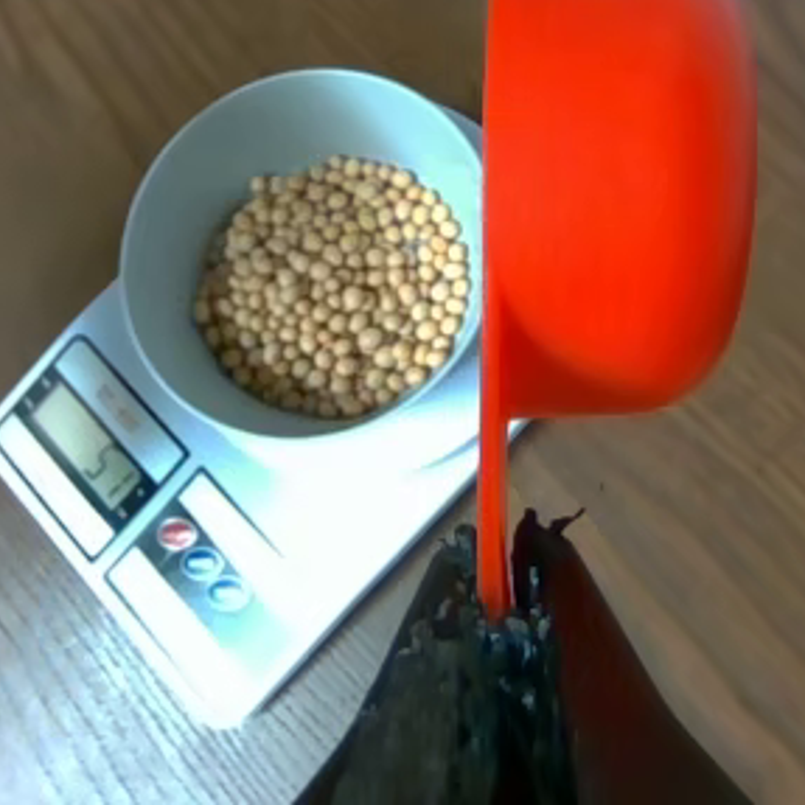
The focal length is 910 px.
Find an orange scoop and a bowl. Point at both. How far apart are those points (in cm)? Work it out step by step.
Orange scoop: at (621, 71), depth ≈ 9.8 cm
Bowl: at (304, 116), depth ≈ 30.2 cm
Gap across the image ≈ 8.1 cm
Depth gap = 30.2 − 9.8 = 20.4 cm
Straight-line distance = √(gap across the image² + depth gap²) = √(8.1² + 20.4²) = 21.9 cm
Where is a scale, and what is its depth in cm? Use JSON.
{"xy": [228, 551], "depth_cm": 32.2}
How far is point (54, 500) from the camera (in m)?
0.338
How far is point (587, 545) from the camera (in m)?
0.325
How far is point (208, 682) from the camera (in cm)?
31.7
